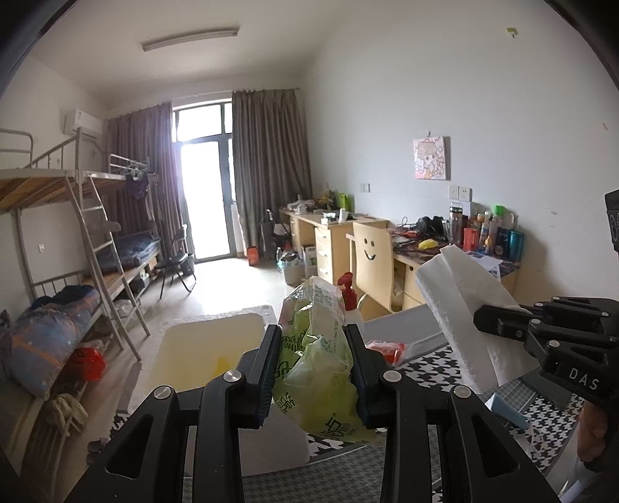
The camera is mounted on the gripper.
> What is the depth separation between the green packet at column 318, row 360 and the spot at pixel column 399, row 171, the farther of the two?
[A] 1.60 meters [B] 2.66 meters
A
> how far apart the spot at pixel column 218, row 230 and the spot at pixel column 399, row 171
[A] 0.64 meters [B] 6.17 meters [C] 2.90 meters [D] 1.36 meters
C
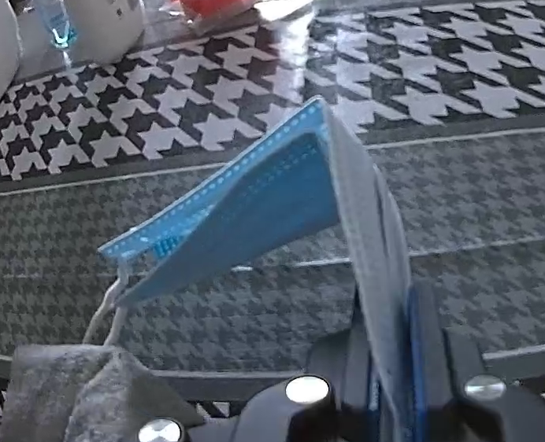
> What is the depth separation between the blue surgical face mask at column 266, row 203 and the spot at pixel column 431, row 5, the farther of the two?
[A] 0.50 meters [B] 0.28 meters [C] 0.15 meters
C
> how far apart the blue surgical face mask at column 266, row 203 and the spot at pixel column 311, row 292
0.06 meters
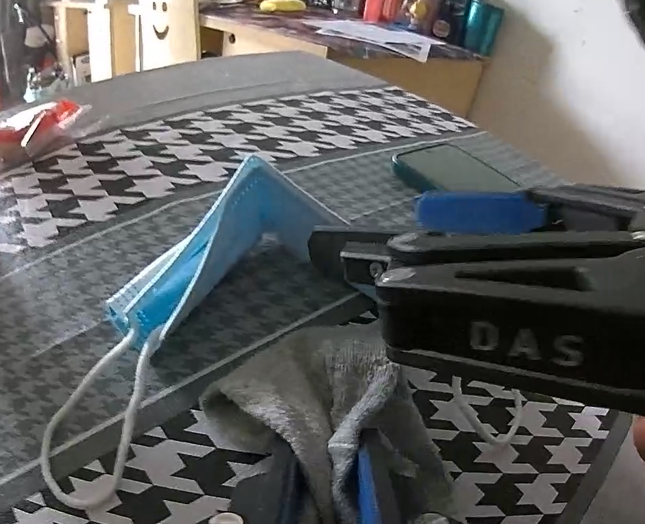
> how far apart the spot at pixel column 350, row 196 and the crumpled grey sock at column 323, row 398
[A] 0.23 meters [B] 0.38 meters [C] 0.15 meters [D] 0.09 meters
C
